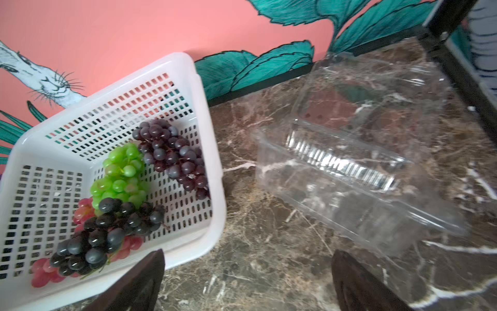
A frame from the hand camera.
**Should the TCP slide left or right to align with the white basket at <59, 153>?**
Left for the white basket at <59, 153>.

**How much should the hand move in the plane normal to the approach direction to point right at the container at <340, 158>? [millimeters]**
You'd move 138mm right and 24mm down.

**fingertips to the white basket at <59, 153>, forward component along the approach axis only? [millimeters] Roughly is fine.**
Still 236mm.

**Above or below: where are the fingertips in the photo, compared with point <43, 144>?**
In the photo, the fingertips are below point <43, 144>.

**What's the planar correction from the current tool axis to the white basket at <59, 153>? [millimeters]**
Go 357mm left and 50mm down.

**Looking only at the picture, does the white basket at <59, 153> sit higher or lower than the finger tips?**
In the picture, the white basket at <59, 153> appears higher than the finger tips.

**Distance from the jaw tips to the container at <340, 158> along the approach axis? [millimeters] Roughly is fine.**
Looks like 169mm.

